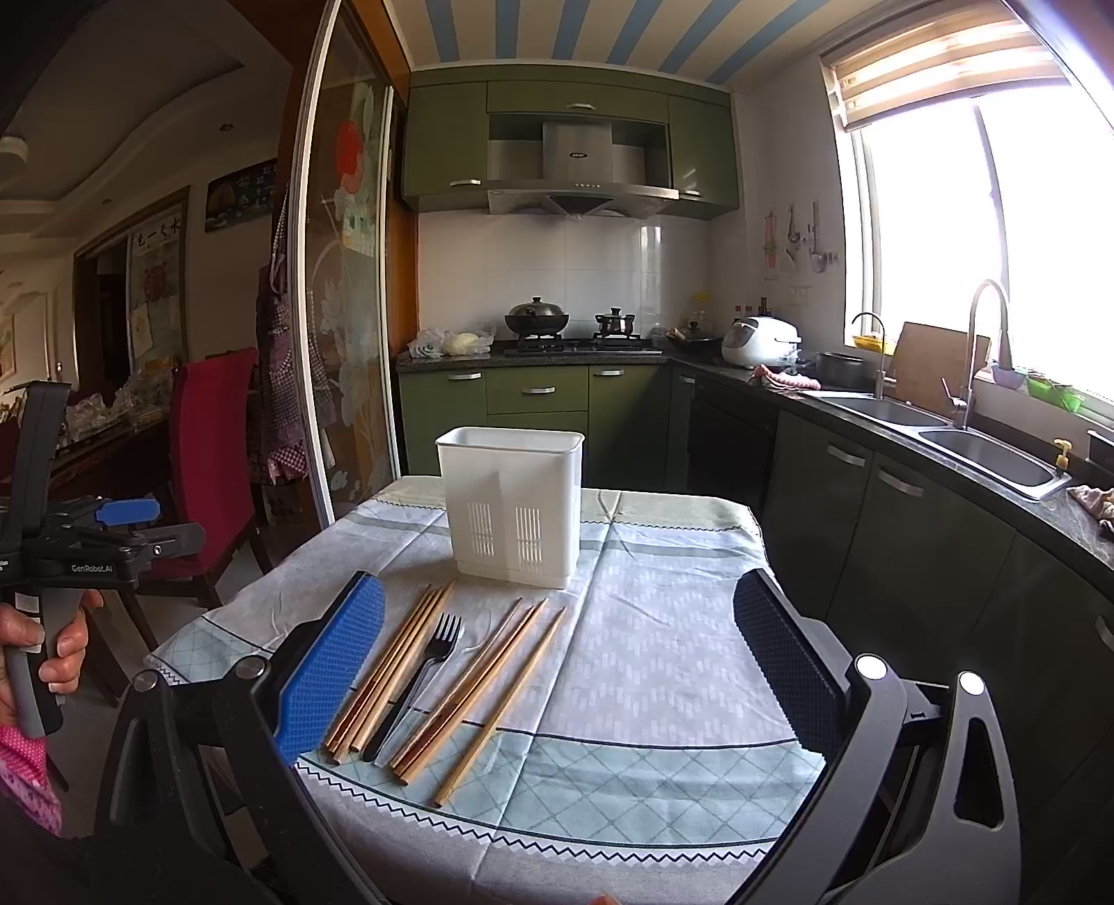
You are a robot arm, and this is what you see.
(1) Range to the small bin in mm? Use a full sentence.
Solution: From the viewpoint of this photo, the small bin is 410 mm away.
(2) The small bin: how wide in mm? Use a full sentence.
Solution: The span of the small bin from edge to edge is 139 mm.
(3) I'd like the distance from the camera to the fork. (in mm) Use a full sentence.
Solution: The fork is at a depth of 363 mm.
